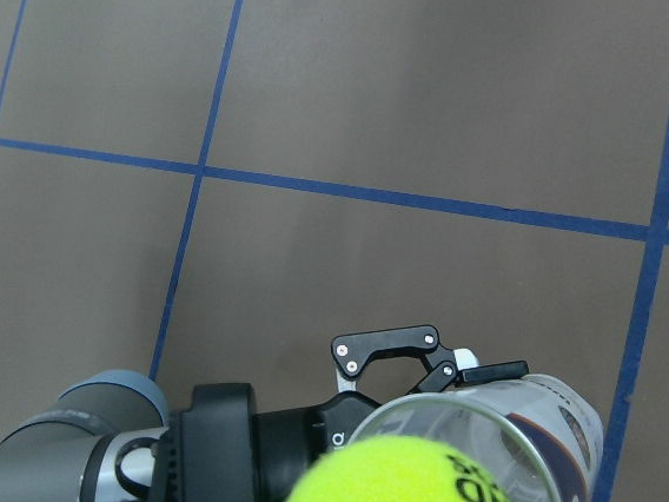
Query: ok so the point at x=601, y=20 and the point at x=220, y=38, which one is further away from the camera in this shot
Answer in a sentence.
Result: The point at x=220, y=38, it's more distant.
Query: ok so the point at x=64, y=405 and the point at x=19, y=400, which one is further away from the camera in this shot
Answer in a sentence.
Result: The point at x=19, y=400, it's more distant.
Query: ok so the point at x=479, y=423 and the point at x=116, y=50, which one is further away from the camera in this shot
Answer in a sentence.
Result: The point at x=116, y=50, it's more distant.
